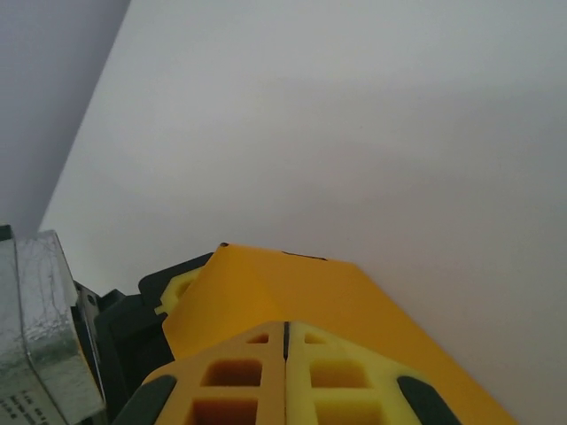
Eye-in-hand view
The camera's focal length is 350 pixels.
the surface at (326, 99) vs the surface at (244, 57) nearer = the surface at (326, 99)
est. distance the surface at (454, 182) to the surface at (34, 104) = 59.3cm
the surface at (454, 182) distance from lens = 18.5cm
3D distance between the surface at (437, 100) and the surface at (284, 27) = 16.5cm
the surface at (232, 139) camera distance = 30.7cm
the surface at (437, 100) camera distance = 20.2cm
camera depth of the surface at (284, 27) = 30.1cm
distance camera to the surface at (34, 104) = 51.7cm
